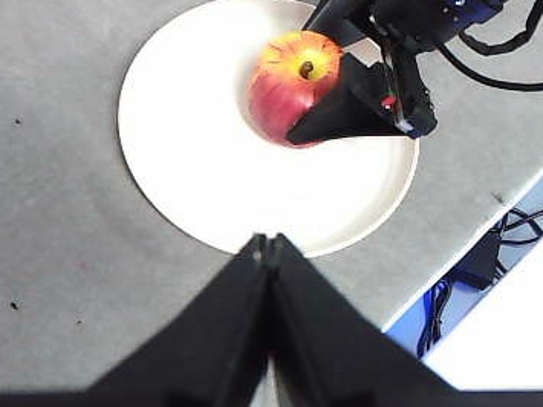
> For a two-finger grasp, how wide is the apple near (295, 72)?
Maybe 4.9cm.
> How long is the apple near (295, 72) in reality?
It's 7.5cm long.
